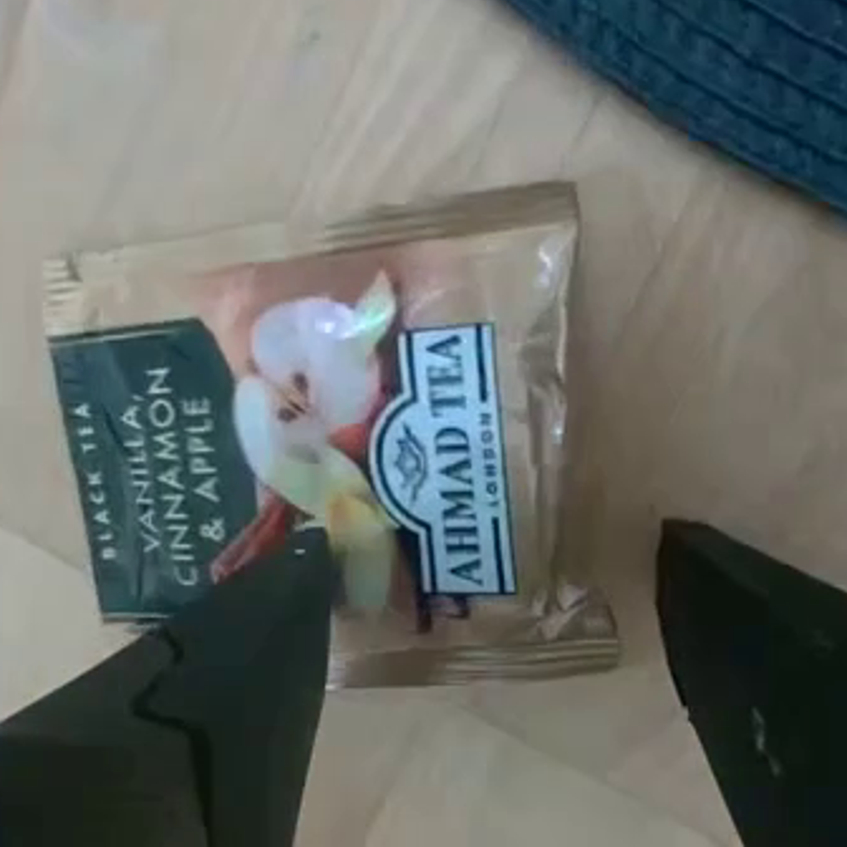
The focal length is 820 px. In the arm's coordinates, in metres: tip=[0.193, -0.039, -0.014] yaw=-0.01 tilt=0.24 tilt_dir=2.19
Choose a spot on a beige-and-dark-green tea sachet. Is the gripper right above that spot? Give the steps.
Beige-and-dark-green tea sachet: at (318, 455)
Going straight down, the gripper lands at: (488, 543)
Offset right in the picture ≈ -0.020 m
Offset up in the picture ≈ 0.014 m
Picture right, in the arm's axes = (cos(yaw), sin(yaw)) = (cos(-0.01), sin(-0.01)) = (1.000, -0.010)
Picture up, in the arm's axes = (-sin(yaw), cos(yaw)) = (0.010, 1.000)
Move = offset right × picture right + offset up × picture up = -0.020 × (1.000, -0.010) + 0.014 × (0.010, 1.000) = (-0.020, 0.014) m
Goal = tip + move = (0.193, -0.039) + (-0.020, 0.014) = (0.173, -0.025) m
Length of the move = √((-0.020)² + 0.014²) = 0.024 m
Lined up (within 0.02 m)? 0.024 ≥ 0.02, so no
